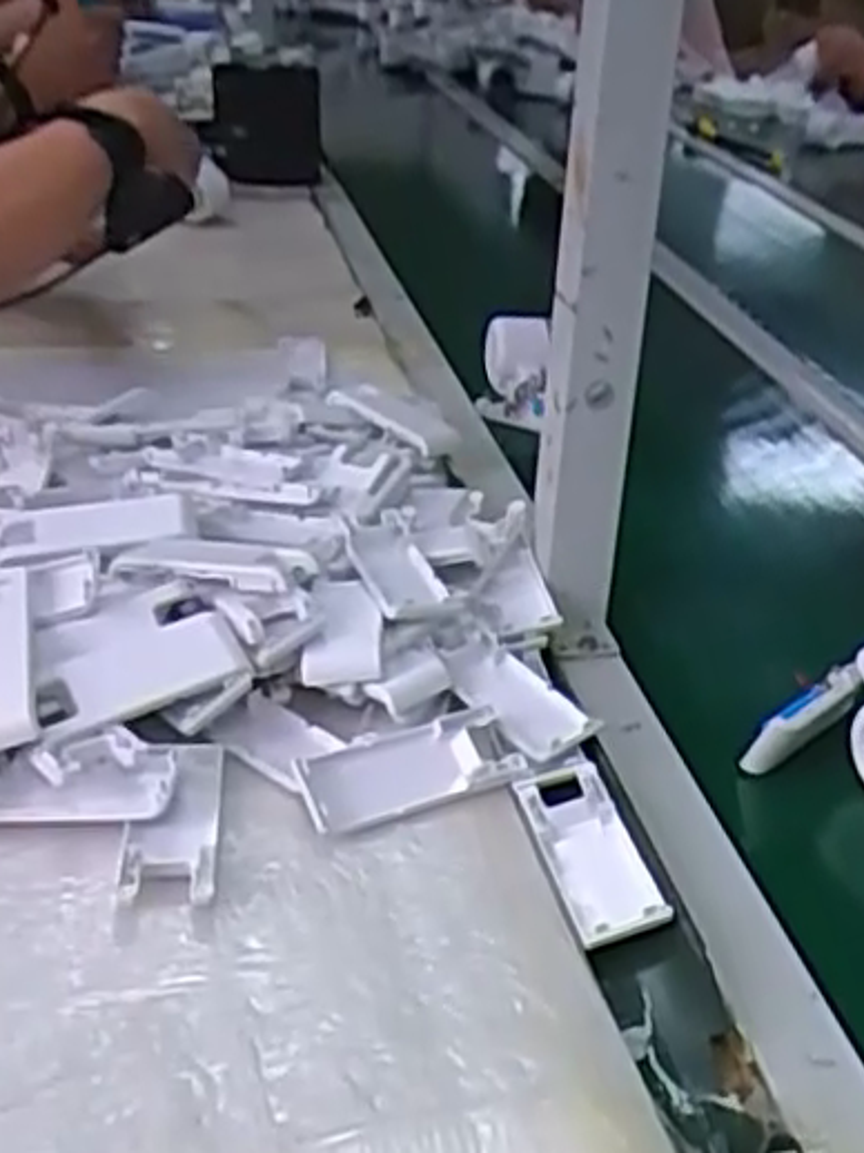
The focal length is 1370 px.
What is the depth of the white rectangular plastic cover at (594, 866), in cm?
60.0
